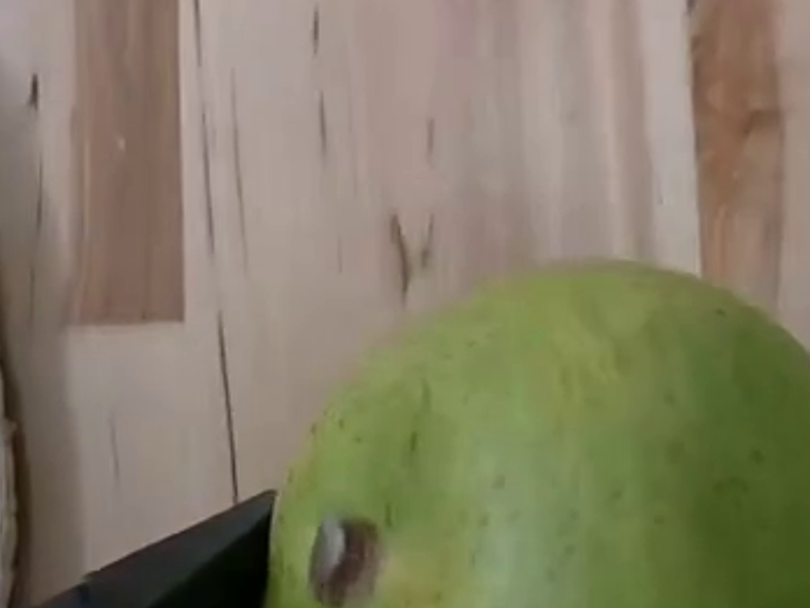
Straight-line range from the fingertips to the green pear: 4.6 cm.
